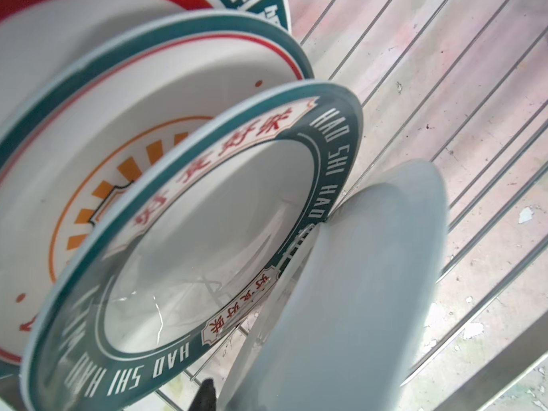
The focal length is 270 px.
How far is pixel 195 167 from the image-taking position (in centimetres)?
7.3

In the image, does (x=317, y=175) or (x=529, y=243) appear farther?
(x=529, y=243)

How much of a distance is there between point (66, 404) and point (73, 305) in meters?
0.05

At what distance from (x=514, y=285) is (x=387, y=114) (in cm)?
16.6

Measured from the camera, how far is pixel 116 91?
0.08 m

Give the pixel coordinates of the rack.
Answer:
(521, 366)

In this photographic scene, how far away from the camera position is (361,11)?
229 mm

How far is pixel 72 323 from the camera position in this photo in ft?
0.23

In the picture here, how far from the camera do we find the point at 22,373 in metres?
0.06

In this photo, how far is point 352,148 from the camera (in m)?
0.14

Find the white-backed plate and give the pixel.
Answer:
(353, 305)

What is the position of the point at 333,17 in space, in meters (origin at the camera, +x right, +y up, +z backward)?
(0.044, 0.134, -0.229)

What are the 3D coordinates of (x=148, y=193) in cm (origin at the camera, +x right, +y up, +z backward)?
(-3.2, 0.3, -6.5)

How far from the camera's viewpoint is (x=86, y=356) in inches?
3.42

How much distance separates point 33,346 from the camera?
59 millimetres

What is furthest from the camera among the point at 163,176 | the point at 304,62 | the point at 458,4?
the point at 458,4

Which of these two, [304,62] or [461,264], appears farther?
[461,264]

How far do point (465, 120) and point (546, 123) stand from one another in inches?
2.20

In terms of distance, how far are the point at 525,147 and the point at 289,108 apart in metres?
0.23
